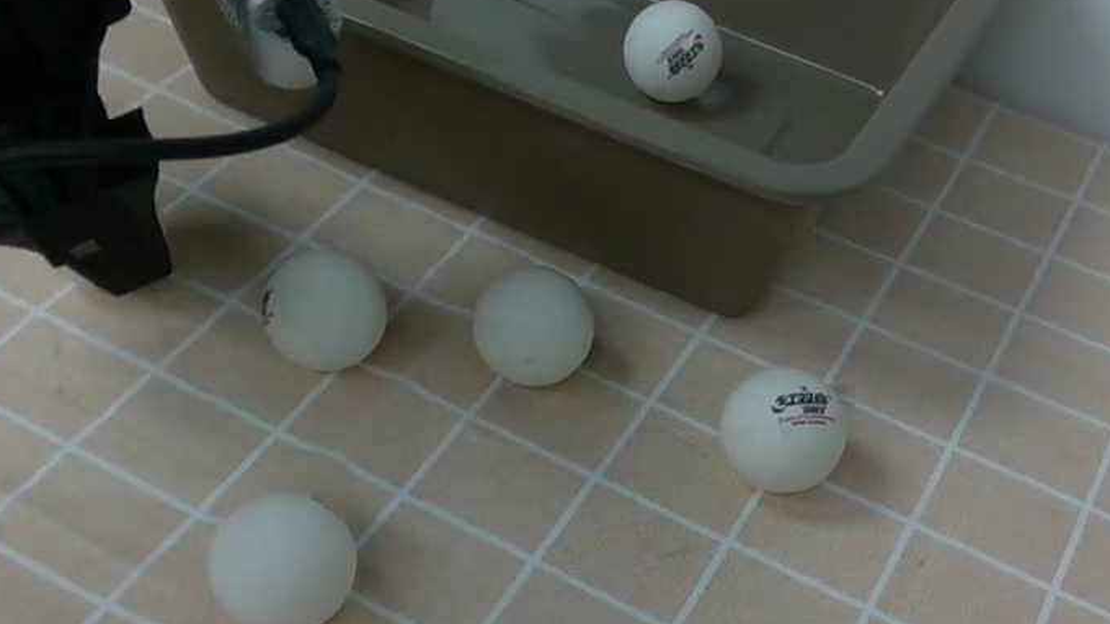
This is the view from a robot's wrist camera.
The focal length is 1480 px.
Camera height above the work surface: 14.3 inches
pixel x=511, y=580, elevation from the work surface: 0.0 inches
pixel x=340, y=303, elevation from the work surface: 1.3 inches
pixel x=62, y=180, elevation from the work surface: 3.6 inches
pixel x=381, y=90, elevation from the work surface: 2.0 inches
